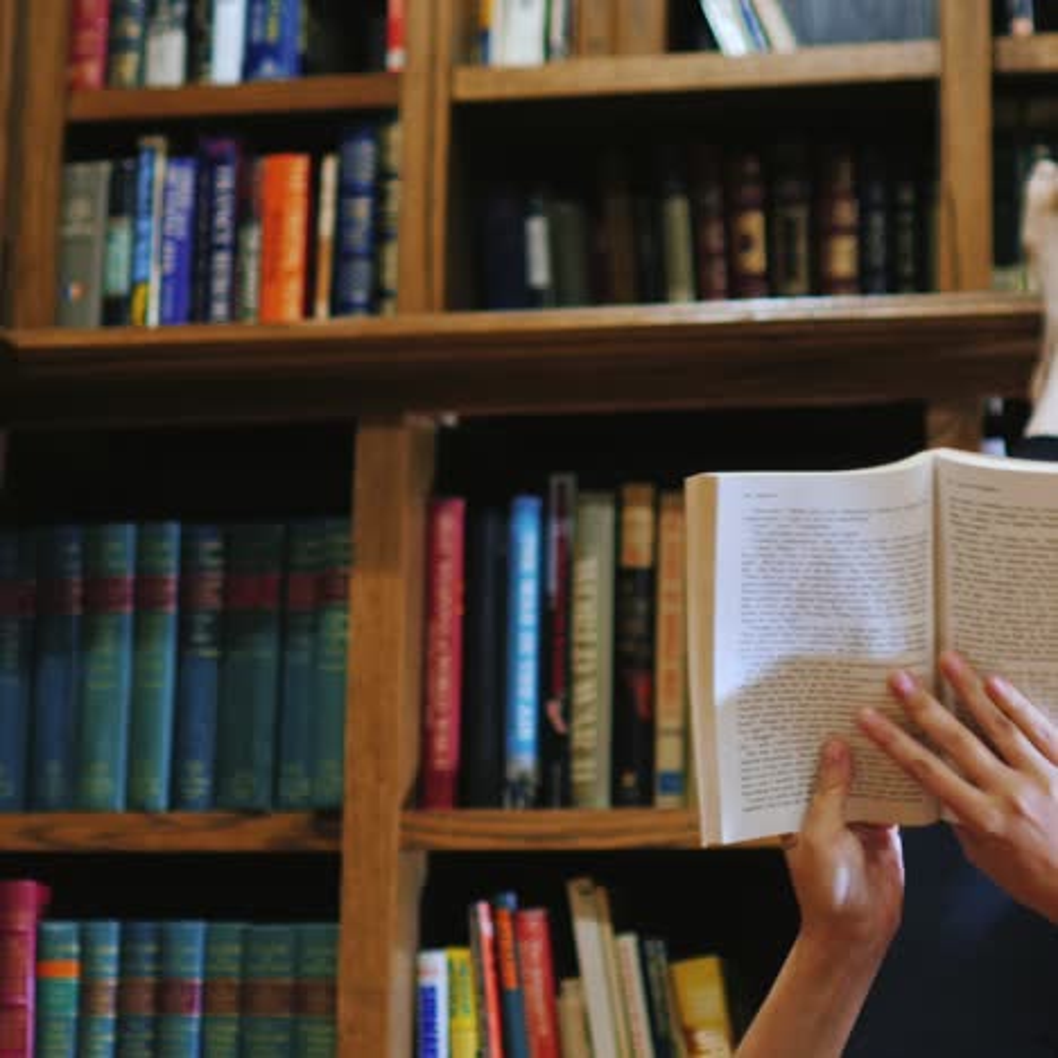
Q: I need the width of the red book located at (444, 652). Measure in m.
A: It's about 0.03m across.
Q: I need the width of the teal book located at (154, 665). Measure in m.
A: It's about 0.03m across.
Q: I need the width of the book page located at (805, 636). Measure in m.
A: It's about 0.14m across.
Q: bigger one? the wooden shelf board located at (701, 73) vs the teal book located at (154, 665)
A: That would be the wooden shelf board.
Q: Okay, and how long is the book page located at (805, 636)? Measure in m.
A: Somewhere around 0.21m.
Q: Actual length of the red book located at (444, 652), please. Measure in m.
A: Probably 0.24m.
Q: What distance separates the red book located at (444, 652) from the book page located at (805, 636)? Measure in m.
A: Approximately 0.52m.
